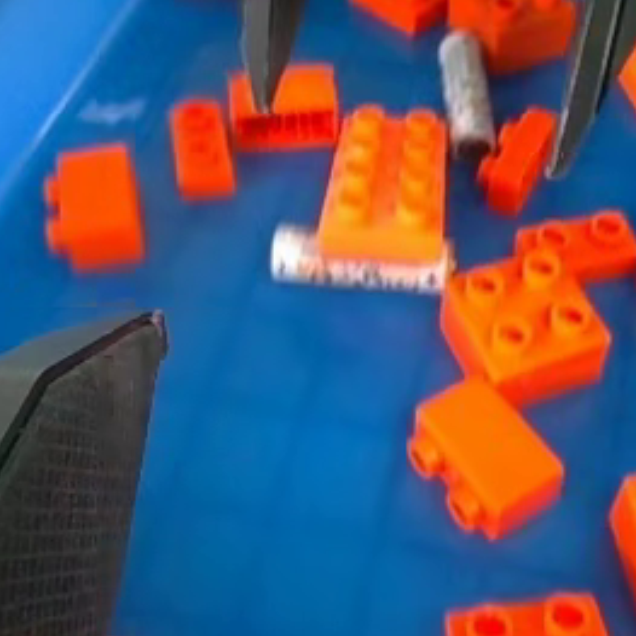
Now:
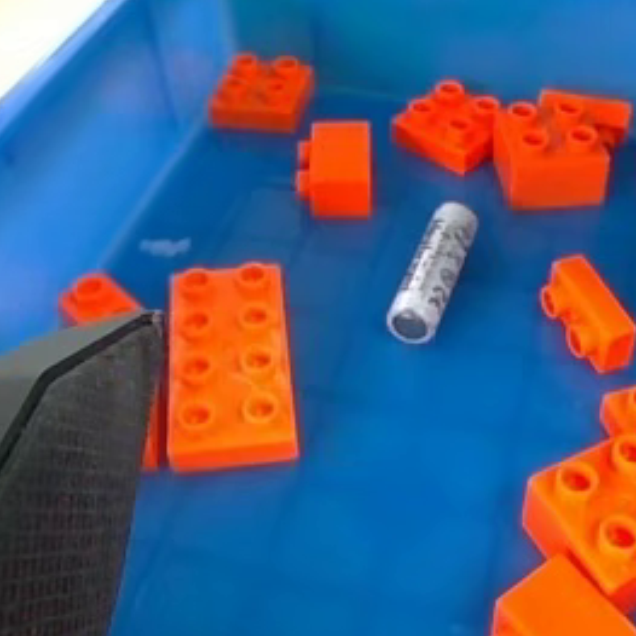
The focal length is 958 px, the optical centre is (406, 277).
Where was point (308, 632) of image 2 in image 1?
[245, 441]
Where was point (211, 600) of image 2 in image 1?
[158, 414]
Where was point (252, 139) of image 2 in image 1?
out of view
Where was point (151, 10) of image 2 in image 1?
out of view
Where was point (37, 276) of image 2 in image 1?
out of view
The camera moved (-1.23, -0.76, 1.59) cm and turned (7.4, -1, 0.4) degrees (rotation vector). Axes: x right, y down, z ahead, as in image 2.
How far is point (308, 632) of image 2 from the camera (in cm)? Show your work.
In image 1: (245, 441)
Lens distortion: small
Without the rotation = (245, 441) rotated by (-7.4, 1, -0.4) degrees = (259, 572)
Parallax in y = 572 − 632 = -60 px
Pixels from centre = 572 − 277 = 295 px
Depth = (focal length × move down − pixels from centre × move ahead) ÷ parallax = (958 × (-0.76) − 295 × 1.59) ÷ (-60) = (-728.08 − 469.05) ÷ (-60) = -1197.13 ÷ (-60) = 20.0 cm
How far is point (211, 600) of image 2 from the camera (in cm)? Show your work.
In image 1: (158, 414)
Lens distortion: small
Without the rotation = (158, 414) rotated by (-7.4, 1, -0.4) degrees = (171, 544)
Parallax in y = 544 − 600 = -56 px
Pixels from centre = 544 − 277 = 267 px
Depth = (focal length × move down − pixels from centre × move ahead) ÷ parallax = (958 × (-0.76) − 267 × 1.59) ÷ (-56) = (-728.08 − 424.53) ÷ (-56) = -1152.61 ÷ (-56) = 20.6 cm
